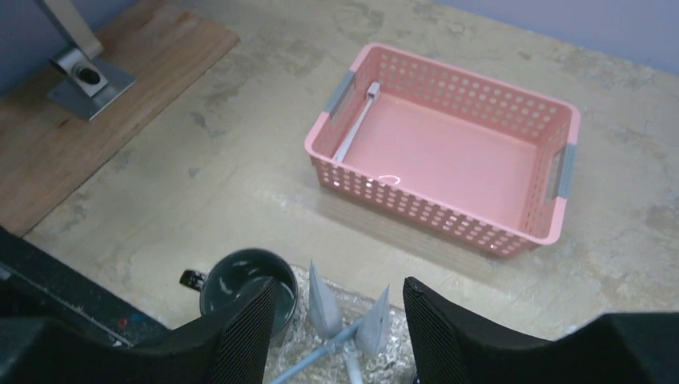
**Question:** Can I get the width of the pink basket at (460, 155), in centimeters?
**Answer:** 29.4cm

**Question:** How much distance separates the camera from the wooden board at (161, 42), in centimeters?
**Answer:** 59.6cm

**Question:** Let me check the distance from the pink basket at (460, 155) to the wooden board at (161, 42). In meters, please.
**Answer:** 0.537m

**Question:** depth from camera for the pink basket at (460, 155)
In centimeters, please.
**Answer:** 50.0cm

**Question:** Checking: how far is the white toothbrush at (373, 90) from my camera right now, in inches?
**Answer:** 20.8in

